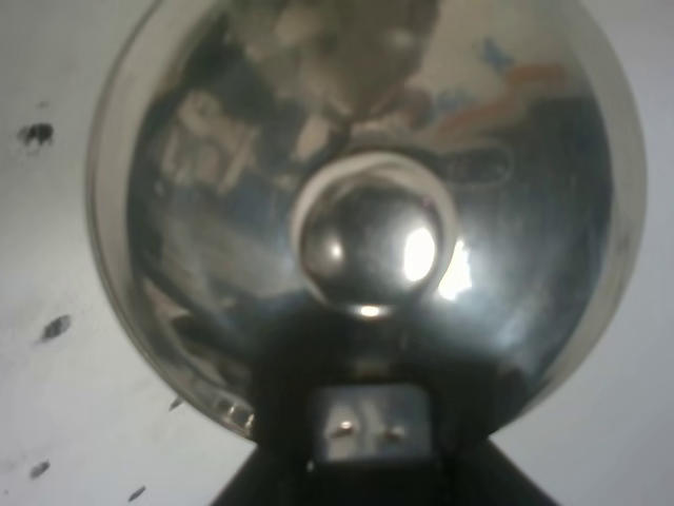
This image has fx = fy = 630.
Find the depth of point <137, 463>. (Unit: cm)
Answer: 34.8 centimetres, roughly.
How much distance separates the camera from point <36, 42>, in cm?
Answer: Somewhere near 16.3 centimetres.
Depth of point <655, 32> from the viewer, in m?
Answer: I'd estimate 0.330 metres.
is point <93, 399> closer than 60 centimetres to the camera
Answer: Yes.
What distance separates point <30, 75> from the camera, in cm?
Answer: 16.7 centimetres, roughly.
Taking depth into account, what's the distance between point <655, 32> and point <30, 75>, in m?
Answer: The distance is about 0.302 metres.
